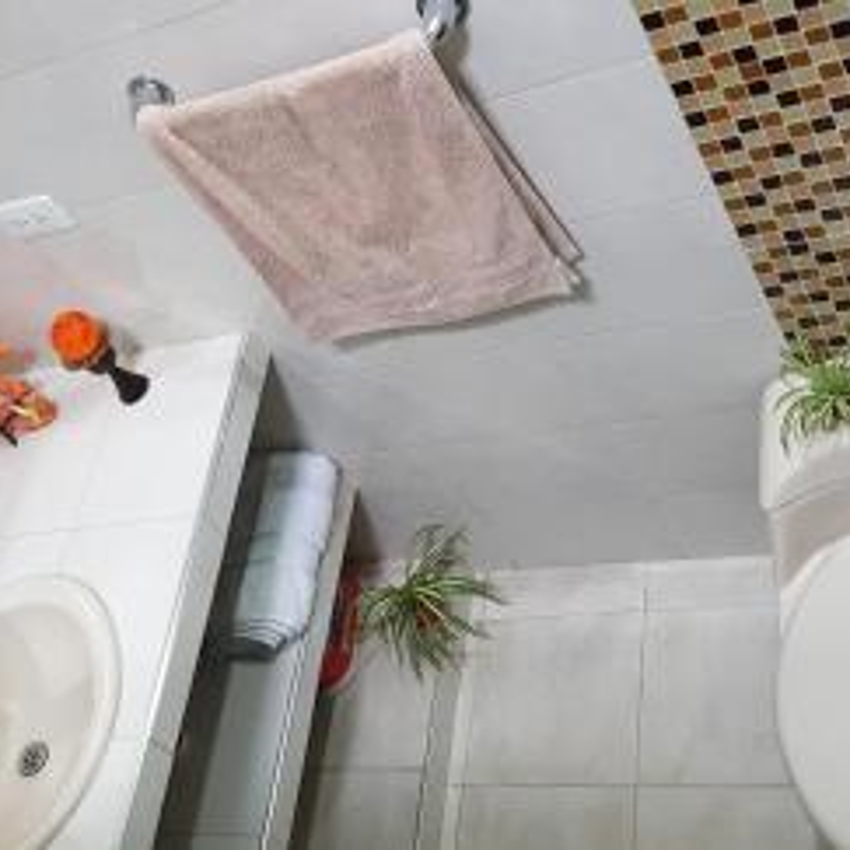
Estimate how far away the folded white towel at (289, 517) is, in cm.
246.8
